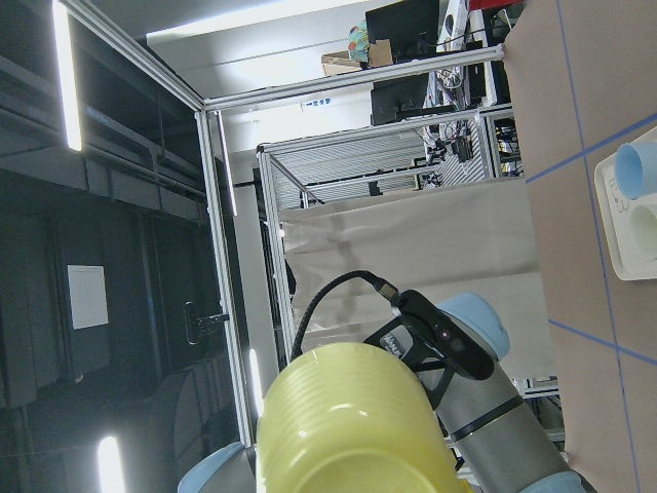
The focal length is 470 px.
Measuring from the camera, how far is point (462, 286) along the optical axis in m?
1.936

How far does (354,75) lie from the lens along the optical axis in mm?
1402

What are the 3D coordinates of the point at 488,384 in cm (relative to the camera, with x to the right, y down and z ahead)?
(14.4, 12.7, 43.2)

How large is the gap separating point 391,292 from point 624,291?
0.694 meters

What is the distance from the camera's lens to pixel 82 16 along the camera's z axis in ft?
2.964

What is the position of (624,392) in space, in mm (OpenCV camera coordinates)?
(589, 296, 945)

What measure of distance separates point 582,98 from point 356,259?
3.874ft

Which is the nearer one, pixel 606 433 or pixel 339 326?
pixel 606 433

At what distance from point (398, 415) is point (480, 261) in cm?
177.2

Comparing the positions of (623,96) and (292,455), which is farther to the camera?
(623,96)

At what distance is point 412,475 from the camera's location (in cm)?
23.7

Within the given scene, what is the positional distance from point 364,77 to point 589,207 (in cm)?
73.7

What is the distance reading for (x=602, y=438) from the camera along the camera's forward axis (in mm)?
1089

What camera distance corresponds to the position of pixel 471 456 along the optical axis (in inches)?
16.85

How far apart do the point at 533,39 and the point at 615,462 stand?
38.85 inches

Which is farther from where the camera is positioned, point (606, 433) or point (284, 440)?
point (606, 433)

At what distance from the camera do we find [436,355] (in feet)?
1.242

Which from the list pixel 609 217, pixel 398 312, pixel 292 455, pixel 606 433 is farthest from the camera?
pixel 606 433

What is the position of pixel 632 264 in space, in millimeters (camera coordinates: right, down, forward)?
(534, 34, 834)

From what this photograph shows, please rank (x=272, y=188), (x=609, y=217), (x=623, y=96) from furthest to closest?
(x=272, y=188)
(x=609, y=217)
(x=623, y=96)

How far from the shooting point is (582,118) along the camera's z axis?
3.116ft

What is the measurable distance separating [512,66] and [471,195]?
2.226ft

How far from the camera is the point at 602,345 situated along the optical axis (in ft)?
3.330
